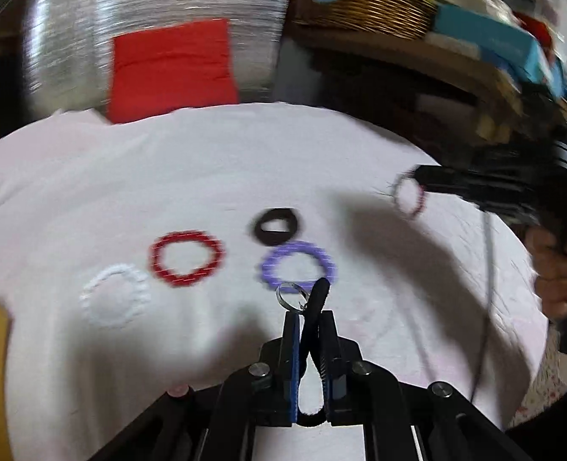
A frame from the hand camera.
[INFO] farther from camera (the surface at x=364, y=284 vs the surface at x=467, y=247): The surface at x=467, y=247.
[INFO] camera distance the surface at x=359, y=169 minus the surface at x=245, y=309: 8.1 inches.
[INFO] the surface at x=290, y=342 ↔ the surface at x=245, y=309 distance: 4.0 inches.
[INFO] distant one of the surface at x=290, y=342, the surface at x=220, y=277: The surface at x=220, y=277.
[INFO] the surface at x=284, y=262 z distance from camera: 8.9 inches.
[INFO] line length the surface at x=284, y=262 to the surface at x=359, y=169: 9.5 inches.
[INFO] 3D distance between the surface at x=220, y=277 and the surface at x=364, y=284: 4.9 inches.
